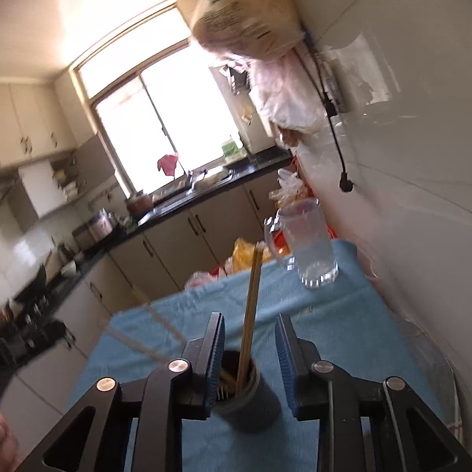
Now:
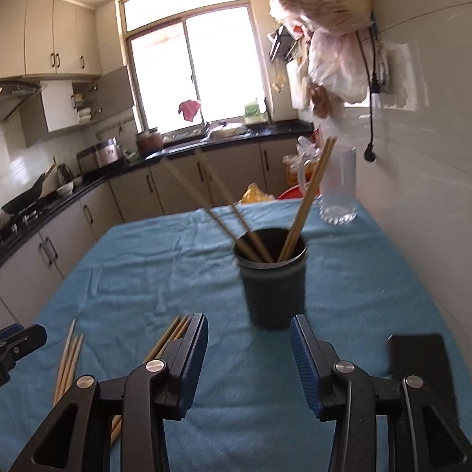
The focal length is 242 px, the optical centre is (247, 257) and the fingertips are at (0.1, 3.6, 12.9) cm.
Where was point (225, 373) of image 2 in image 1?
out of view
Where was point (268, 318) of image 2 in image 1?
[246, 426]
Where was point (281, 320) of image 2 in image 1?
[260, 424]
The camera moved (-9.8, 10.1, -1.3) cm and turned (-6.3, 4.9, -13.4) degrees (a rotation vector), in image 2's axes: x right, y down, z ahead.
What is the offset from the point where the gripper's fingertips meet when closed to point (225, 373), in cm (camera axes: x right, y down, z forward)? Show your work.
Match in image 1: out of view, so can't triangulate
Estimated depth ≈ 24.2 cm
Right of the camera ≈ -2.4 cm
Down from the camera ≈ 12.6 cm
Offset = (right, down, depth) − fingertips = (-2.4, 12.6, 24.2) − (0.1, 3.6, 12.9) = (-2.5, 9.0, 11.3) cm
Between the fingers? no
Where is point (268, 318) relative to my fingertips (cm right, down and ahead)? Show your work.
Match in image 1: (246, 426)
Lens distortion: too large to triangulate
Estimated depth ≈ 27.2 cm
Right of the camera = (x − centre x) × depth ÷ focal length = (268 − 247) × 27.2 ÷ 242 = 2.4 cm
Down from the camera = (y − centre y) × depth ÷ focal length = (318 − 257) × 27.2 ÷ 242 = 6.9 cm
Offset = (right, down, depth) − fingertips = (2.4, 6.9, 27.2) − (0.1, 3.6, 12.9) = (2.3, 3.3, 14.3) cm
Between the fingers? no
